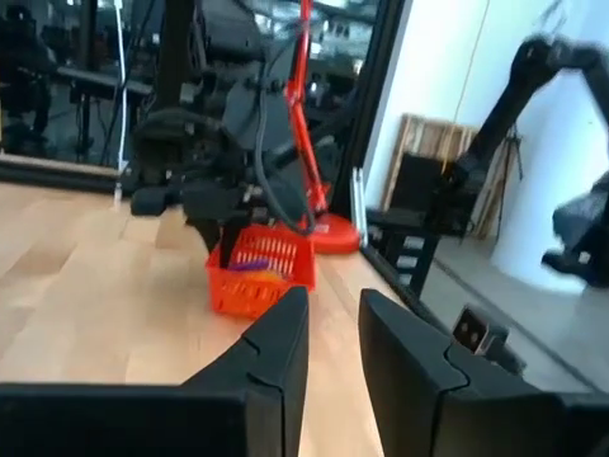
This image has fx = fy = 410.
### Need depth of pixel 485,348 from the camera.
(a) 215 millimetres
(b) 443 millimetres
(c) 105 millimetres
(b)

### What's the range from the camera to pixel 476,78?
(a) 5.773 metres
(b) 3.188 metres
(b)

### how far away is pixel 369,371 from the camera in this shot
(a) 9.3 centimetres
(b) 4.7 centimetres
(a)

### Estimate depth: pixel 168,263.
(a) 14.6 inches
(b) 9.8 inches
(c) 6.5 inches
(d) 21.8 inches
(d)

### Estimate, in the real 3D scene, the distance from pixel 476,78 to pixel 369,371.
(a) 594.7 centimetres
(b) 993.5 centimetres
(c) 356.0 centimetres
(c)

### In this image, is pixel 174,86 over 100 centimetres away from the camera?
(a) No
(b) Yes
(a)

